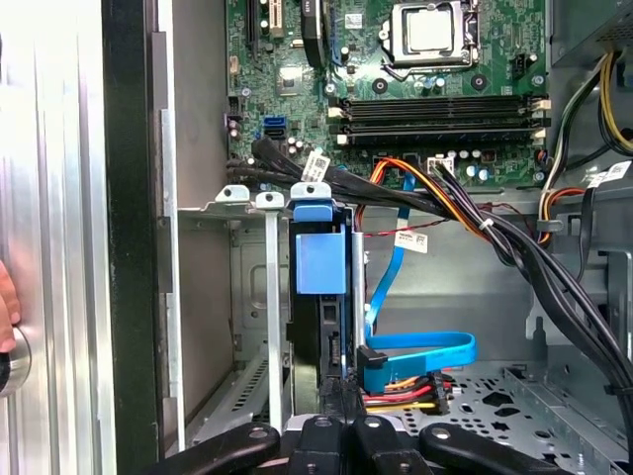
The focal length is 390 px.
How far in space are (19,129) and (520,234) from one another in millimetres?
413

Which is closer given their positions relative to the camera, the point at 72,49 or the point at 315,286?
the point at 315,286

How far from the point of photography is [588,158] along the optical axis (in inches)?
11.69

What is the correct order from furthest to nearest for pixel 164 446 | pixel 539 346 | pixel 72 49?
1. pixel 72 49
2. pixel 539 346
3. pixel 164 446

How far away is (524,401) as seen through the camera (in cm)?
26.4

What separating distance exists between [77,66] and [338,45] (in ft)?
0.750

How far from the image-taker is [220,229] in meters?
0.301

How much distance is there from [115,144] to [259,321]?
0.203m

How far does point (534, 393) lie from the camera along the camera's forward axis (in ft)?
0.834

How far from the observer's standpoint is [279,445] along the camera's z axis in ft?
0.351

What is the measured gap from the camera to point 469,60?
0.293 metres

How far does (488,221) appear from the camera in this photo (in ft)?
0.800

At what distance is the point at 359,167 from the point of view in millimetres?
303

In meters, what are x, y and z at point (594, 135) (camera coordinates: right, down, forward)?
(0.214, -0.083, 0.297)

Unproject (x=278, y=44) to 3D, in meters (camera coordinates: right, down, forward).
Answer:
(-0.029, -0.156, 0.305)

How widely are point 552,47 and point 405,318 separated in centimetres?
24.0

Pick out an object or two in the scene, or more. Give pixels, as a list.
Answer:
- blue flat cable (420, 349)

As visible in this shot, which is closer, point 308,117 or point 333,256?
point 333,256
